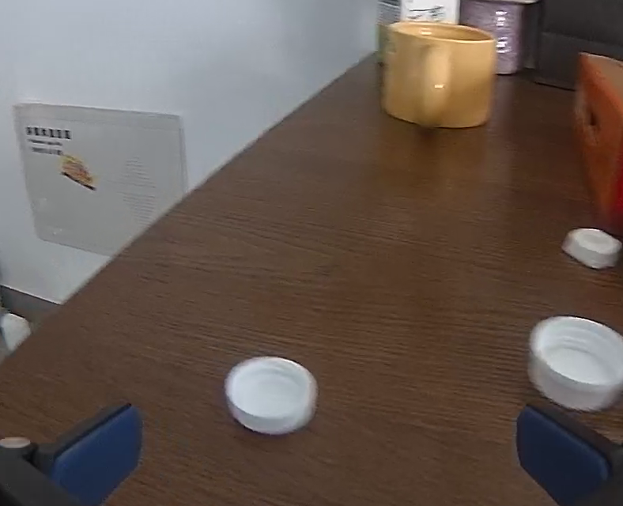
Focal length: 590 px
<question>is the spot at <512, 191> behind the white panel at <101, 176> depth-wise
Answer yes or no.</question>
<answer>no</answer>
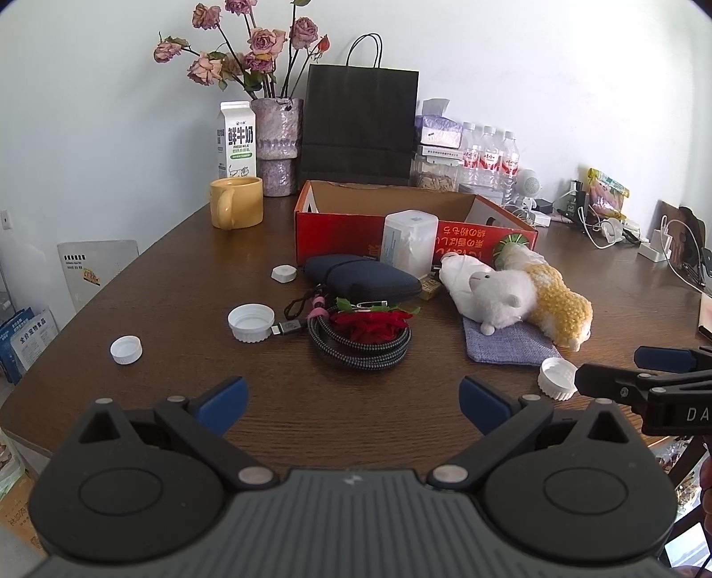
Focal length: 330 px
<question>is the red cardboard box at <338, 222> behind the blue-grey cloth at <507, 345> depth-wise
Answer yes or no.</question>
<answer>yes</answer>
